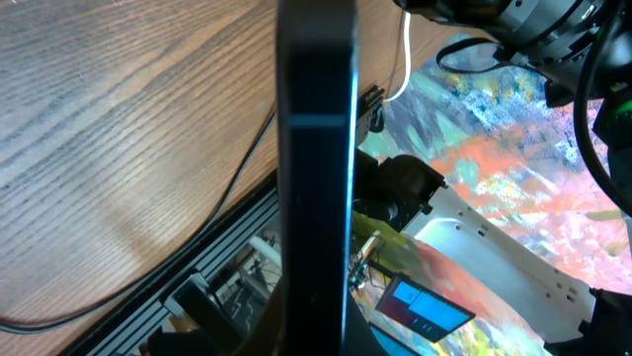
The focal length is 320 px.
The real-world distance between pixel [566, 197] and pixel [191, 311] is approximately 1.009 m.
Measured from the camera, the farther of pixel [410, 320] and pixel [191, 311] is pixel [410, 320].
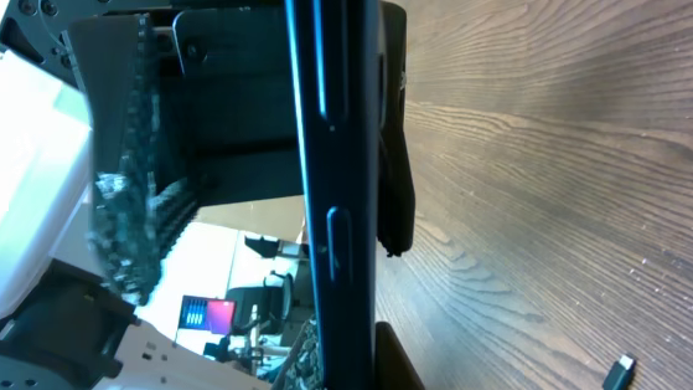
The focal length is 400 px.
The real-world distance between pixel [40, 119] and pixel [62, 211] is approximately 0.061 m.
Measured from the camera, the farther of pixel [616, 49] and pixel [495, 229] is pixel [495, 229].
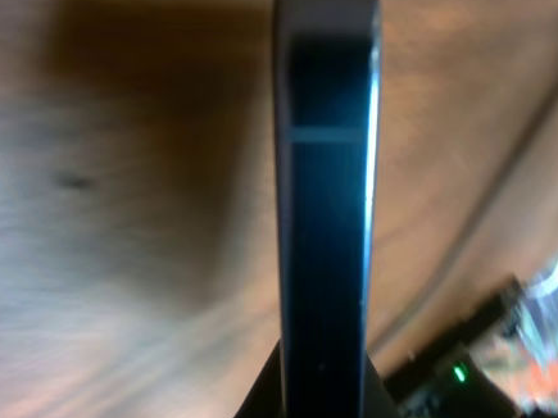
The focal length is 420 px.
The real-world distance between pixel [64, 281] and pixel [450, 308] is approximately 0.318 m.
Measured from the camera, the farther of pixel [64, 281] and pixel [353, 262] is pixel [64, 281].
